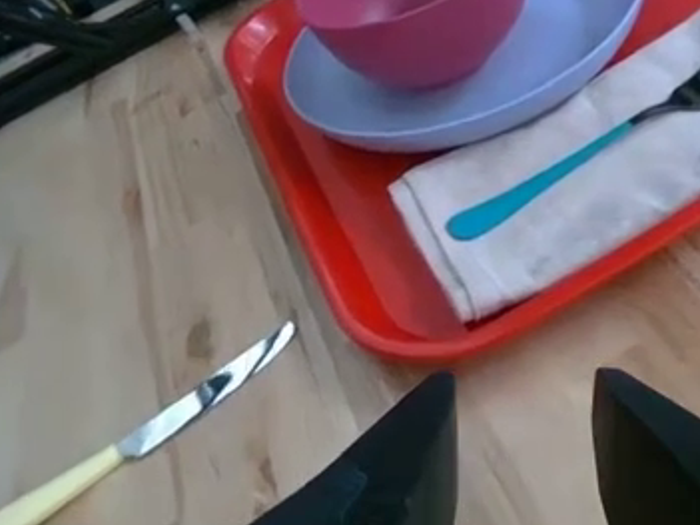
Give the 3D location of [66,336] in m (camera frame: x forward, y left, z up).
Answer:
(0.449, 0.178, -0.048)

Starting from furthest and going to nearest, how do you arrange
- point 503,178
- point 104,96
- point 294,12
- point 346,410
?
point 104,96
point 294,12
point 503,178
point 346,410

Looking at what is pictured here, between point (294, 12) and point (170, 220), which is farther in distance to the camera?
point (294, 12)

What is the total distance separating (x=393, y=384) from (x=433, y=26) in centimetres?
19.6

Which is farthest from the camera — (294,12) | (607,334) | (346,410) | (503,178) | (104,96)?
(104,96)

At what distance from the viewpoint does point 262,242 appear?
42.0cm

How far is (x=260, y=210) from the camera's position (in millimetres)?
443

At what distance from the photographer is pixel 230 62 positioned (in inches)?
22.45

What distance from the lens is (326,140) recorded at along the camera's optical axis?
1.495 feet

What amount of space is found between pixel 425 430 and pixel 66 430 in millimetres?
355

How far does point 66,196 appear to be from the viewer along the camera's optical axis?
0.582 meters

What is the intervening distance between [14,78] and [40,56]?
3.7cm

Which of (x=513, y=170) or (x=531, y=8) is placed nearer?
(x=513, y=170)

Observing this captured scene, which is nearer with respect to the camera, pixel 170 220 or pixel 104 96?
pixel 170 220

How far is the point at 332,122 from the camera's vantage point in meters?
0.437

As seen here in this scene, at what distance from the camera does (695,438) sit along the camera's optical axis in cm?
7.1

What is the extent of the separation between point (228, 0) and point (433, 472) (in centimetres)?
73.2

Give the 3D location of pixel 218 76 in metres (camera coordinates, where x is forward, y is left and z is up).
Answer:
(0.613, 0.114, 0.166)

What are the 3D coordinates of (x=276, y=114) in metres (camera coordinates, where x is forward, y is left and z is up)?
(0.498, 0.052, 0.108)

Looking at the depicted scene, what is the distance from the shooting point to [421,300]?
1.079ft

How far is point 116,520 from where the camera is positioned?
1.063 feet

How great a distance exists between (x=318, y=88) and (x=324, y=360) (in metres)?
0.220

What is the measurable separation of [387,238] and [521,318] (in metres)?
0.115
